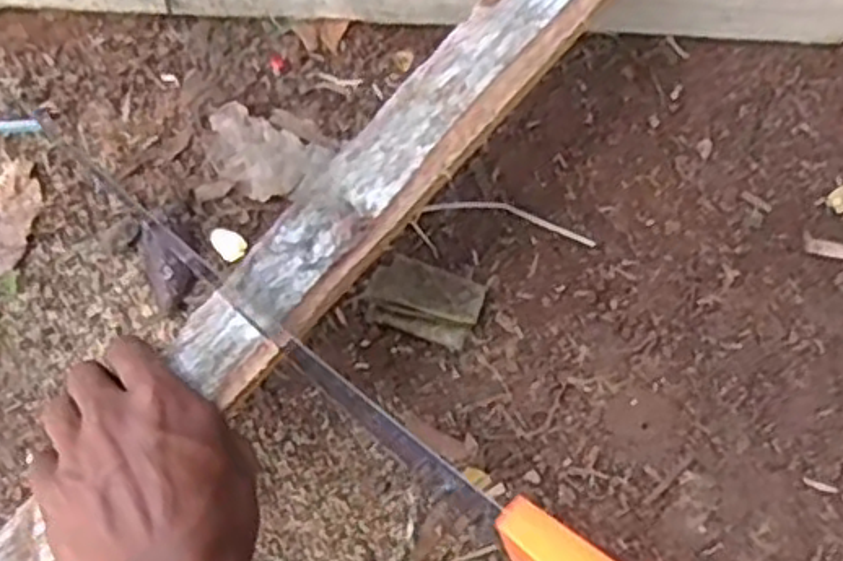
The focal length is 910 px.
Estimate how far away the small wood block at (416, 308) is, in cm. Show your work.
Edges: (367, 281), (478, 320)
Physical size ≈ 6.4 cm
Size in the image = √((478 − 367)² + (320 − 281)²) = 118 px
Depth = focal length × physical size ÷ size in the image = 910 × 6.4 ÷ 118 = 49.4 cm
